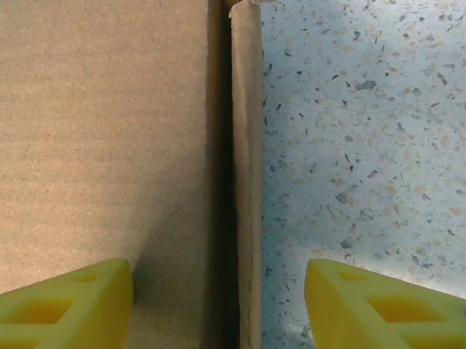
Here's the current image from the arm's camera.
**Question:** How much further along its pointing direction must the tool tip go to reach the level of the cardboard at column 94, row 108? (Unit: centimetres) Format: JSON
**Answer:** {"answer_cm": 3.6}

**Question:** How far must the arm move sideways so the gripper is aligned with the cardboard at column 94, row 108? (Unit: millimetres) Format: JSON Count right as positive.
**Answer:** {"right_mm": -39}

